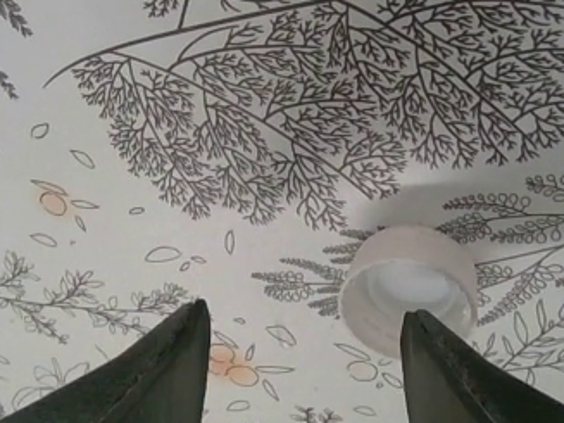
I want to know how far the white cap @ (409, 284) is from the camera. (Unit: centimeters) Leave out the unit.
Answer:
15.9
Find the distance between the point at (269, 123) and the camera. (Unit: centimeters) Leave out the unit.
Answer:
15.0
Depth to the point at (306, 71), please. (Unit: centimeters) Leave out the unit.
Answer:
14.1
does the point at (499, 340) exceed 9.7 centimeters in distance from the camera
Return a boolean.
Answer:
true
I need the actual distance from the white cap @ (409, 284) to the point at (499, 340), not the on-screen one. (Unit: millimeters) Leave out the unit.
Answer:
28
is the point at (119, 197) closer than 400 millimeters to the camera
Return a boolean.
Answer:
true
